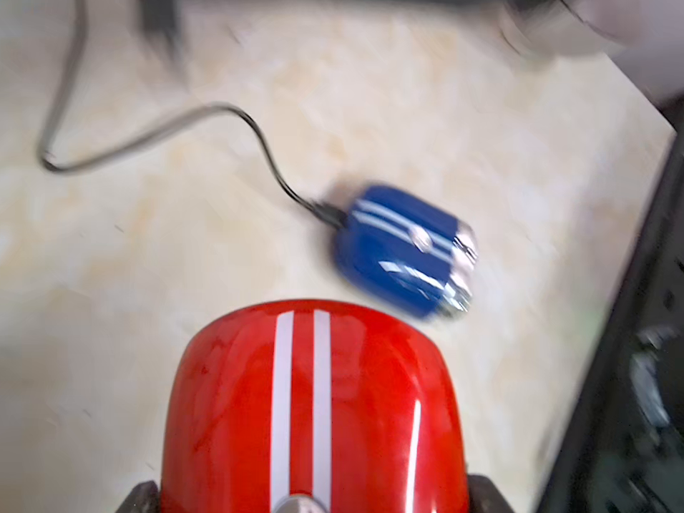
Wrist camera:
<question>How far away does the red shaver at x=308, y=410 sit from the point where this was shot?</question>
<answer>7.9 cm</answer>
<question>How far away does pixel x=366, y=250 sit from the point where this was shot?</question>
<answer>23.0 cm</answer>
<question>How far away does pixel x=567, y=444 sit from the point where this was shot?</question>
<answer>28.0 cm</answer>
<question>How far away does pixel x=630, y=375 sit from the point where this was shot?</question>
<answer>30.7 cm</answer>
<question>How far away does pixel x=193, y=202 sit from the point where this was shot?</question>
<answer>22.5 cm</answer>
<question>How far away does pixel x=36, y=453 sit from the point where this was shot?</question>
<answer>16.5 cm</answer>
